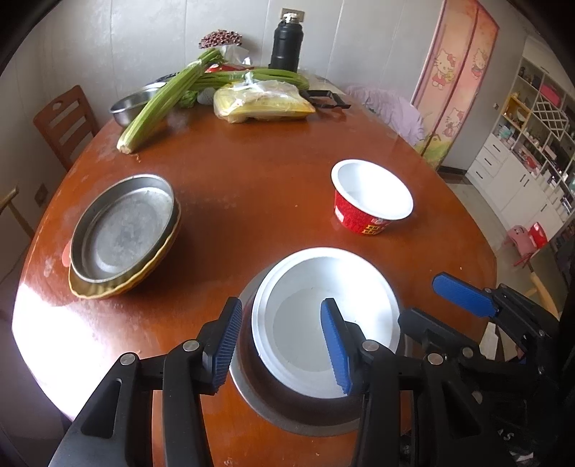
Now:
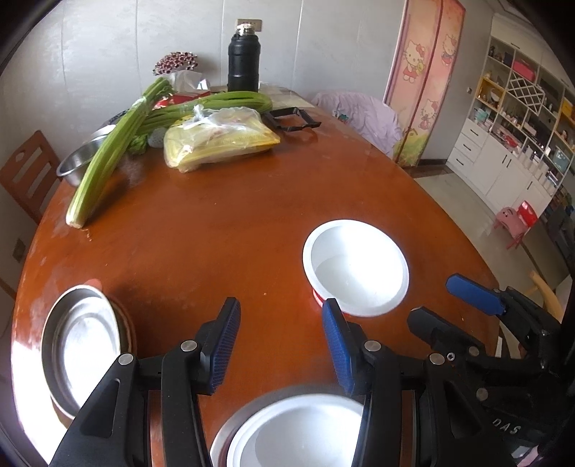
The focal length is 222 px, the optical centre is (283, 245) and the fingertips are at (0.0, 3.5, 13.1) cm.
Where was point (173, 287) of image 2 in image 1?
[217, 193]
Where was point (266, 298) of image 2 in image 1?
[297, 209]
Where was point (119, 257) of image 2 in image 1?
[168, 172]
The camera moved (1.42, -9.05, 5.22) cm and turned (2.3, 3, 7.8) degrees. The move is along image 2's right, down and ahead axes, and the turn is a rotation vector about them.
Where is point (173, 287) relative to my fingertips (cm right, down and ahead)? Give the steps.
Match in image 1: (217, 193)
Lens distortion: too large to triangulate
Estimated depth ~ 22.4 cm
Right of the camera ~ -12.4 cm
Down from the camera ~ 4.7 cm
From the fingertips = (right, down, depth) - fingertips = (-12.4, 4.7, 22.4) - (0.0, 3.5, 13.1) = (-12.4, 1.2, 9.3) cm
Between the fingers? no
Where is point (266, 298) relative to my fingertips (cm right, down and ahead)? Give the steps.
Match in image 1: (297, 209)
Lens distortion: small
Corrected for the turn = (297, 209) rotated by (-2.3, -3, -7.8) degrees = (281, 217)
Parallax in y = 217 - 298 = -81 px
Pixels from centre = 217 - 245 = -28 px
Depth = (focal length * move down - pixels from centre * move ahead) / parallax = (222 * (-9.05) - (-28) * 5.22) / (-81) = (-2009.1 - (-146.16)) / (-81) = -1862.94 / (-81) = 23.0 cm
Right of the camera = (x - centre x) * depth / focal length = (266 - 283) * 23.0 / 222 = -1.8 cm
Down from the camera = (y - centre y) * depth / focal length = (298 - 245) * 23.0 / 222 = 5.5 cm
From the fingertips = (right, down, depth) - fingertips = (-1.8, 5.5, 23.0) - (0.0, 3.5, 13.1) = (-1.8, 2.0, 9.9) cm
Between the fingers? no
